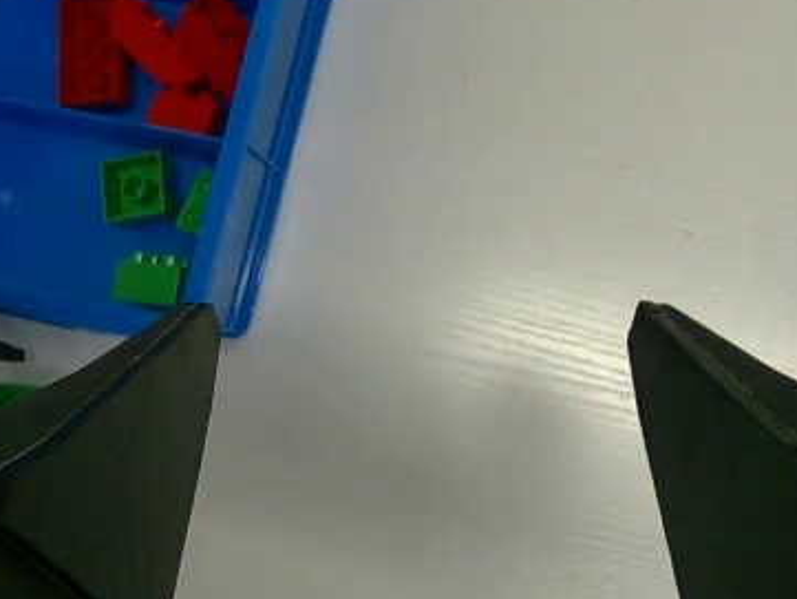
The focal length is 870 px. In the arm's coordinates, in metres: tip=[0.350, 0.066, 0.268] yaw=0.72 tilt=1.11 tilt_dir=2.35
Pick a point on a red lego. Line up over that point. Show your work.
Red lego: at (98, 80)
Where the gripper would land: (491, 379)
Offset right in the image ≈ -0.198 m
Offset up in the image ≈ 0.149 m
Image right, in the arm's axes = (cos(yaw), sin(yaw)) = (cos(0.72), sin(0.72)) = (0.752, 0.659)
Image up, in the arm's axes = (-sin(yaw), cos(yaw)) = (-0.659, 0.752)
Move = offset right × image right + offset up × image up = -0.198 × (0.752, 0.659) + 0.149 × (-0.659, 0.752) = (-0.247, -0.018) m
New position = tip + move = (0.350, 0.066) + (-0.247, -0.018) = (0.103, 0.048) m
Distance to move = √((-0.247)² + (-0.018)²) = 0.248 m
Lined up already (within 0.02 m)? 0.248 ≥ 0.02, so no
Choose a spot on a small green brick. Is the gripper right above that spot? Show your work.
Small green brick: at (146, 279)
Where the gripper would land: (491, 379)
Offset right in the image ≈ -0.161 m
Offset up in the image ≈ 0.045 m
Image right, in the arm's axes = (cos(yaw), sin(yaw)) = (cos(0.72), sin(0.72)) = (0.752, 0.659)
Image up, in the arm's axes = (-sin(yaw), cos(yaw)) = (-0.659, 0.752)
Move = offset right × image right + offset up × image up = -0.161 × (0.752, 0.659) + 0.045 × (-0.659, 0.752) = (-0.151, -0.072) m
New position = tip + move = (0.350, 0.066) + (-0.151, -0.072) = (0.199, -0.006) m
Distance to move = √((-0.151)² + (-0.072)²) = 0.167 m
Lined up (within 0.02 m)? 0.167 ≥ 0.02, so no
